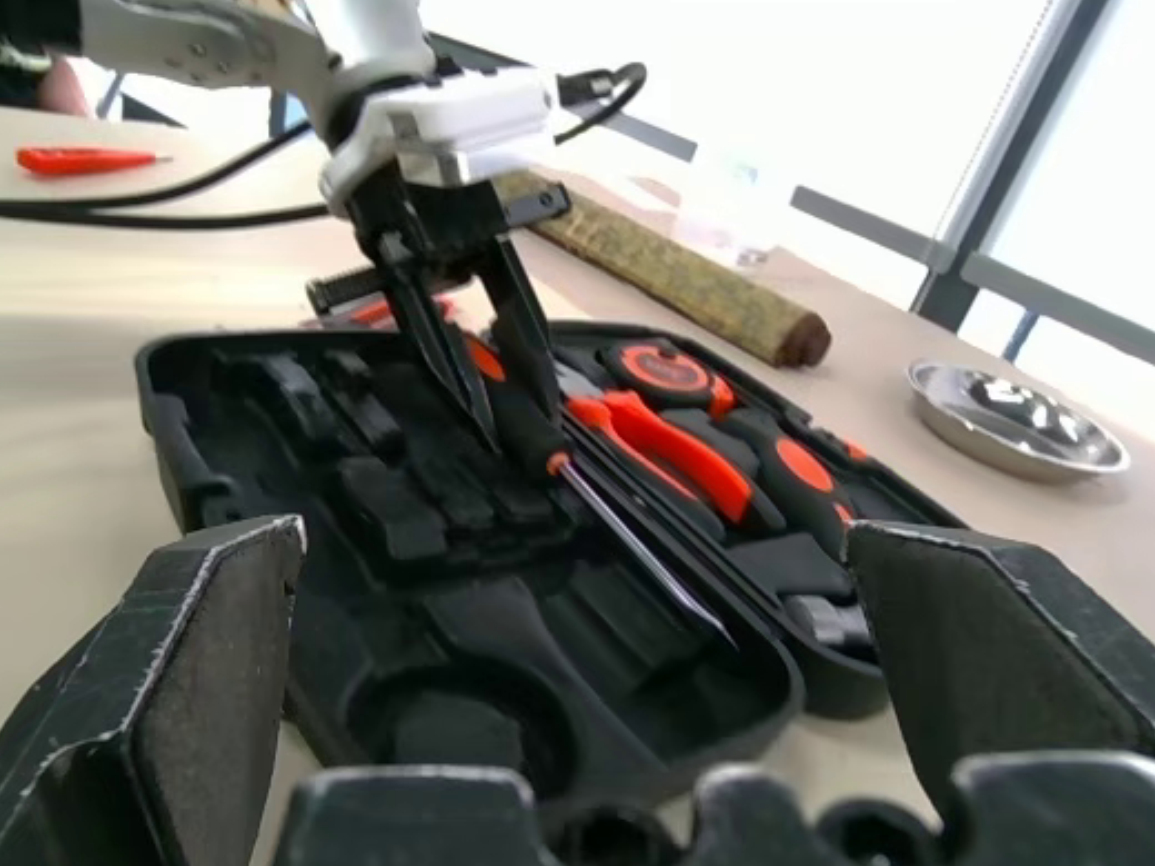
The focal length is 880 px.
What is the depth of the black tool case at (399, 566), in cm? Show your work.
Actual span ≈ 19.6 cm
Endpoints: (154, 443), (761, 750)
Apparent span = √((761 - 154)² + (750 - 443)²) = 680 px
Distance from the camera = focal length × actual span / apparent span = 880 × 19.6 / 680 = 25.4 cm
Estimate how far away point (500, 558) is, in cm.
28.7
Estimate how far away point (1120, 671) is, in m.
0.062
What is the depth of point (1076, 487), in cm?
52.4
